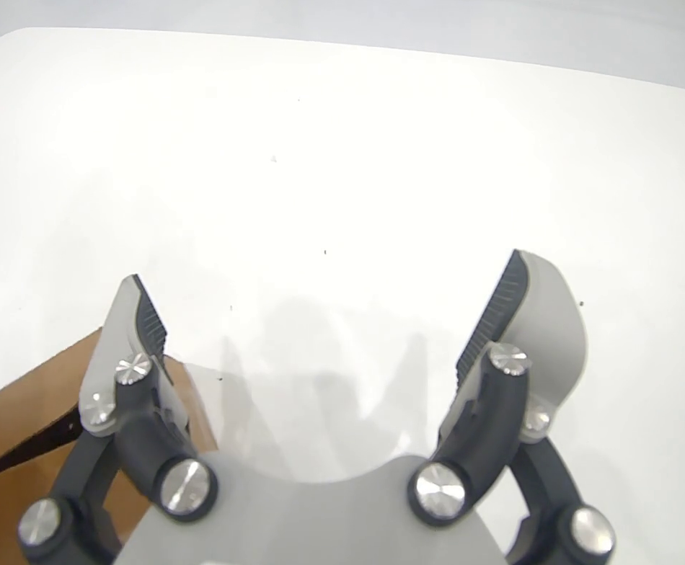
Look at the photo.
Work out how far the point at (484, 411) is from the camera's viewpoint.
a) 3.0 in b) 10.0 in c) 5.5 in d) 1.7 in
a
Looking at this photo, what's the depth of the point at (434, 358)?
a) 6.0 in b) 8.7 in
b
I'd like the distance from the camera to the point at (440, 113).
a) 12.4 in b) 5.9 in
a
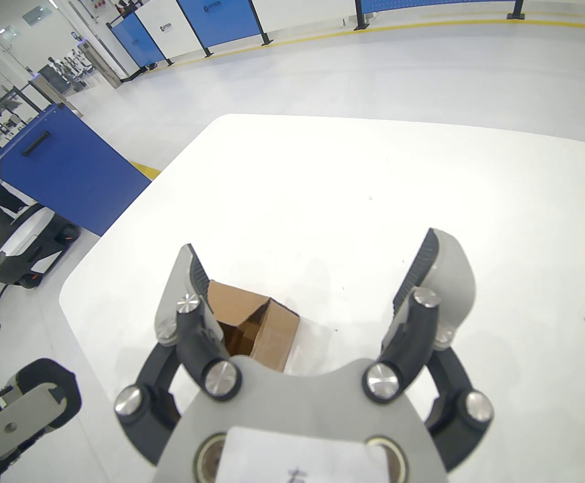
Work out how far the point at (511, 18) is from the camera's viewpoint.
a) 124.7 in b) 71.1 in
b
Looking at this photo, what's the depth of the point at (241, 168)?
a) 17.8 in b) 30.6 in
a
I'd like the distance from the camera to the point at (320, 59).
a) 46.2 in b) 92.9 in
b
